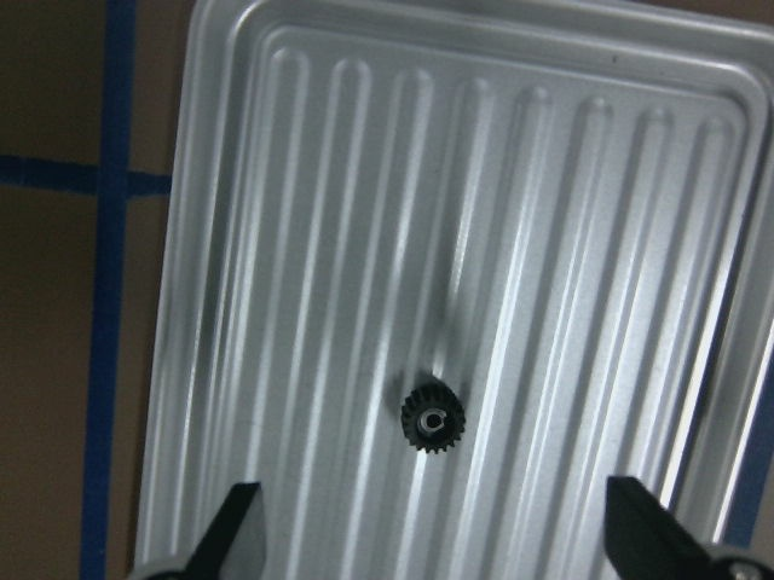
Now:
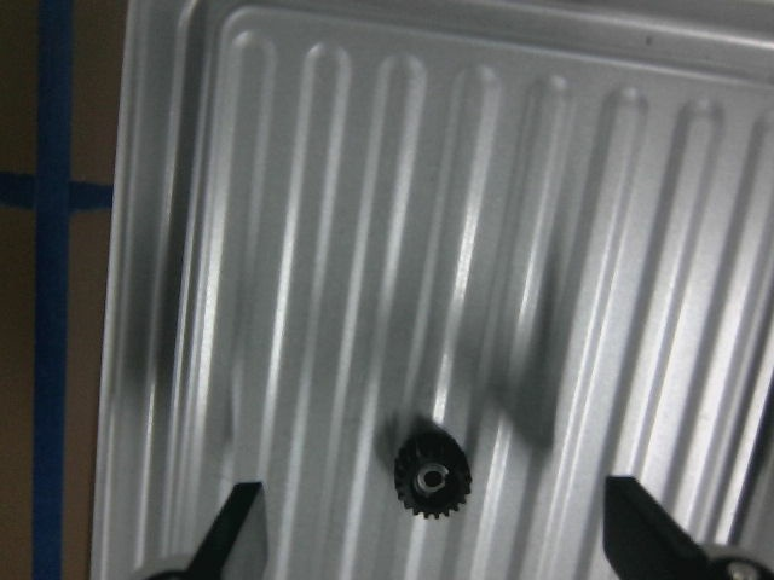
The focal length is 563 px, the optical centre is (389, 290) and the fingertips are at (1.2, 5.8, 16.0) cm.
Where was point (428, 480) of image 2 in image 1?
[429, 422]
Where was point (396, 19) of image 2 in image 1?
[409, 39]
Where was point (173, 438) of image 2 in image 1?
[211, 392]
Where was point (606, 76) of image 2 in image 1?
[580, 88]
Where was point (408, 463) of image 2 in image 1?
[413, 406]
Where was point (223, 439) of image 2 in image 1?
[255, 390]
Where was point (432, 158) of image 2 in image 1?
[437, 154]
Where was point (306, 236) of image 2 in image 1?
[330, 218]
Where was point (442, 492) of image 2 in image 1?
[440, 432]
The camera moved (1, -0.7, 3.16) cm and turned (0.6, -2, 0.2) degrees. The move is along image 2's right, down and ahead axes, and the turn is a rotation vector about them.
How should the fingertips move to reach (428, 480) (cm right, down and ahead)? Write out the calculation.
In image 1: (429, 422)
Lens distortion: small
Without the rotation = (429, 422) rotated by (-0.6, 2, -0.2) degrees = (449, 428)
Parallax in y = 428 - 480 = -52 px
Pixels from centre = 428 - 290 = 138 px
Depth = (focal length * move down - pixels from centre * move ahead) / parallax = (563 * (-0.7) - 138 * 3.16) / (-52) = (-394.1 - 436.08) / (-52) = -830.18 / (-52) = 16.0 cm
Right of the camera = (x - centre x) * depth / focal length = (428 - 389) * 16.0 / 563 = 1.1 cm
Down from the camera = (y - centre y) * depth / focal length = (480 - 290) * 16.0 / 563 = 5.4 cm
Offset = (right, down, depth) - fingertips = (1.1, 5.4, 16.0) - (1.2, 5.8, 16.0) = (-0.1, -0.4, 0.0) cm
Between the fingers? yes
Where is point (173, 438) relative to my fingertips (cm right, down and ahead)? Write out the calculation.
In image 1: (211, 392)
Lens distortion: small
Without the rotation = (211, 392) rotated by (-0.6, 2, -0.2) degrees = (232, 398)
Parallax in x = 232 - 173 = 59 px
Pixels from centre = 232 - 389 = -157 px
Depth = (focal length * move right - pixels from centre * move ahead) / parallax = (563 * 1 - (-157) * 3.16) / 59 = (563 - (-496.12)) / 59 = 1059.12 / 59 = 18.0 cm
Right of the camera = (x - centre x) * depth / focal length = (173 - 389) * 18.0 / 563 = -6.9 cm
Down from the camera = (y - centre y) * depth / focal length = (438 - 290) * 18.0 / 563 = 4.7 cm
Offset = (right, down, depth) - fingertips = (-6.9, 4.7, 18.0) - (1.2, 5.8, 16.0) = (-8.1, -1.1, 2.0) cm
Between the fingers? no
